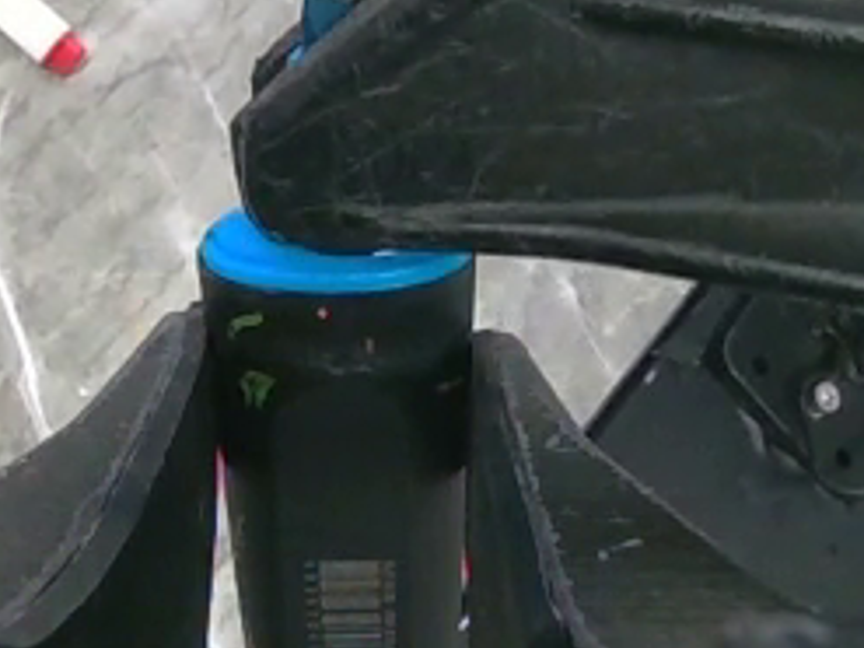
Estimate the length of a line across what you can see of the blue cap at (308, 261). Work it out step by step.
Real span ≈ 2.2 cm
Endpoints: (206, 242), (422, 283)
Span in pixels = sqrt((422 - 206)^2 + (283 - 242)^2) = 220 px
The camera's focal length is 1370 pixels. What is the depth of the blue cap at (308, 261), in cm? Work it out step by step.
Depth = focal length * real span / span in pixels = 1370 * 2.2 / 220 = 13.7 cm
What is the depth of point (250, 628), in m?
0.16
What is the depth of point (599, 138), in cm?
12.2
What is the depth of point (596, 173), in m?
0.12
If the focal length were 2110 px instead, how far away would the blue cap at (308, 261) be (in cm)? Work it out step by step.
Depth = focal length * real span / span in pixels = 2110 * 2.2 / 220 = 21.1 cm
